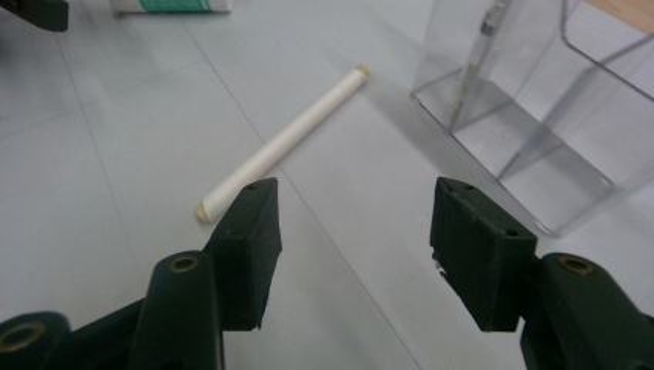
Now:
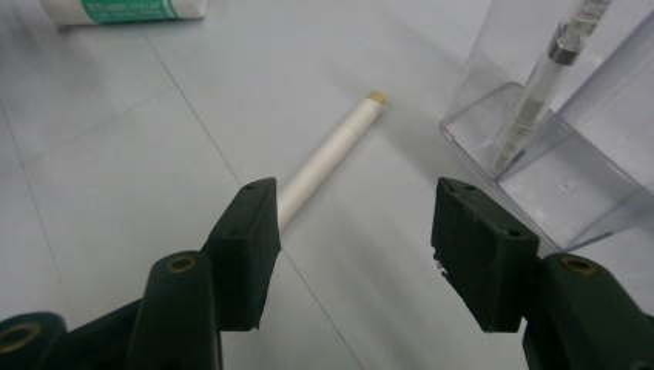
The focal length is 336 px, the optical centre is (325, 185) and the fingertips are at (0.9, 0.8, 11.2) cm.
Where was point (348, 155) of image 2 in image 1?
[338, 110]
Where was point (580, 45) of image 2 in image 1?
[499, 22]
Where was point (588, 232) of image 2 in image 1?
[515, 164]
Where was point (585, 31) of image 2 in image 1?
[501, 12]
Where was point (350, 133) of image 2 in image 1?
[340, 92]
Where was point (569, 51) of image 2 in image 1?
[493, 27]
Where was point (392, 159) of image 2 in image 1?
[372, 115]
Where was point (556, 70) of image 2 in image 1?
[485, 40]
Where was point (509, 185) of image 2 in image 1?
[460, 135]
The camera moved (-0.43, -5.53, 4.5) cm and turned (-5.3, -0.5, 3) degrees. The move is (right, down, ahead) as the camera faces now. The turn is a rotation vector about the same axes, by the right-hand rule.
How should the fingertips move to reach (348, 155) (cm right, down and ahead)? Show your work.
Same point in image 1: (338, 110)
Lens distortion: small
Corrected for the turn = (338, 110) rotated by (5.3, 0.5, -3) degrees = (336, 76)
Parallax in y = 76 - 155 = -79 px
Pixels from centre = 76 - 185 = -109 px
Depth = (focal length * move down - pixels from centre * move ahead) / parallax = (336 * (-5.53) - (-109) * 4.5) / (-79) = (-1858.08 - (-490.5)) / (-79) = -1367.58 / (-79) = 17.3 cm
Right of the camera = (x - centre x) * depth / focal length = (348 - 325) * 17.3 / 336 = 1.2 cm
Down from the camera = (y - centre y) * depth / focal length = (155 - 185) * 17.3 / 336 = -1.5 cm
Offset = (right, down, depth) - fingertips = (1.2, -1.5, 17.3) - (0.9, 0.8, 11.2) = (0.3, -2.3, 6.1) cm
Is that point where the fingertips would close? no
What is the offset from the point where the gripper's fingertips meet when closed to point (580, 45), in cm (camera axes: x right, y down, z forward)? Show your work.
Same point in image 1: (499, 22)
Lens distortion: small
Corrected for the turn = (499, 22) rotated by (5.3, 0.5, -3) degrees = (502, -29)
Parallax in x = 502 - 580 = -78 px
Pixels from centre = 502 - 325 = 177 px
Depth = (focal length * move right - pixels from centre * move ahead) / parallax = (336 * (-0.43) - 177 * 4.5) / (-78) = (-144.48 - 796.5) / (-78) = -940.98 / (-78) = 12.1 cm
Right of the camera = (x - centre x) * depth / focal length = (580 - 325) * 12.1 / 336 = 9.2 cm
Down from the camera = (y - centre y) * depth / focal length = (45 - 185) * 12.1 / 336 = -5.0 cm
Offset = (right, down, depth) - fingertips = (9.2, -5.0, 12.1) - (0.9, 0.8, 11.2) = (8.3, -5.8, 0.9) cm
Is that point where the fingertips would close? no
